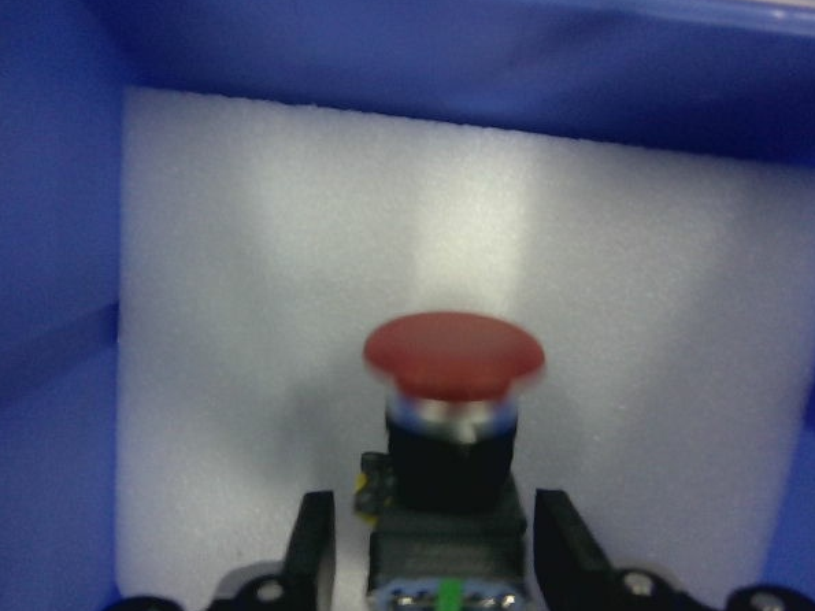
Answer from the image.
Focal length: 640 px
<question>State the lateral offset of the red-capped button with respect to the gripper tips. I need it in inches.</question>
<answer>right: 0.1in</answer>
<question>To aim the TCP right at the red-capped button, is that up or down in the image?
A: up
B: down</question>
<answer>A</answer>
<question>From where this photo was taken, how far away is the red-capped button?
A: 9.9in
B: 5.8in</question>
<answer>B</answer>
